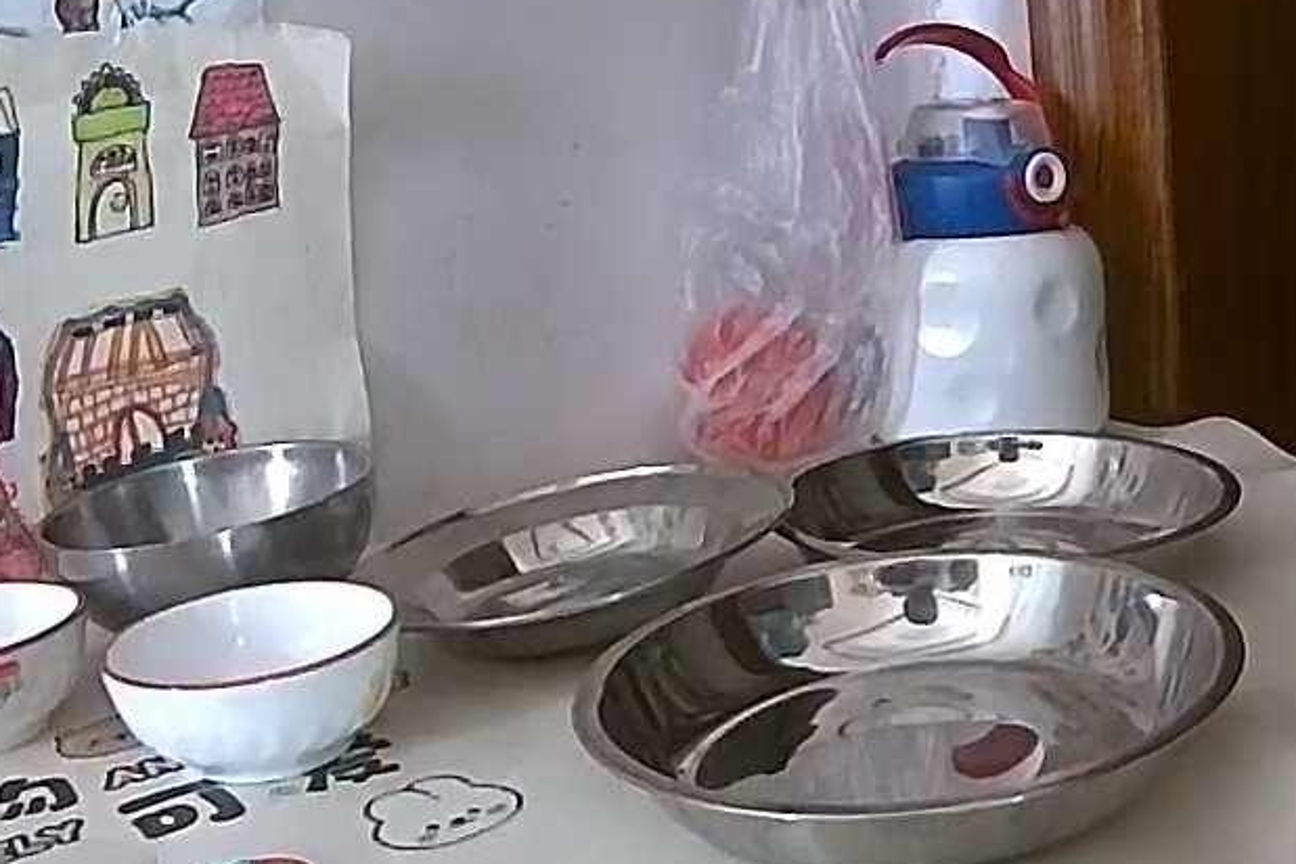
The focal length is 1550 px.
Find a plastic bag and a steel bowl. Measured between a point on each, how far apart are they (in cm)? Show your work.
Plastic bag: at (786, 220), depth ≈ 62.7 cm
Steel bowl: at (867, 712), depth ≈ 40.6 cm
Gap in the image plane ≈ 18.0 cm
Depth gap = 62.7 - 40.6 = 22.1 cm
Straight-line distance = sqrt(gap in the image plane^2 + depth gap^2) = sqrt(18.0^2 + 22.1^2) = 28.5 cm
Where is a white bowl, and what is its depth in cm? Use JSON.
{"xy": [216, 693], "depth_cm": 37.7}
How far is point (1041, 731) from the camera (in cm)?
38.8
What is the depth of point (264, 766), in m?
0.403
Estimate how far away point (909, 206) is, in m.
0.651
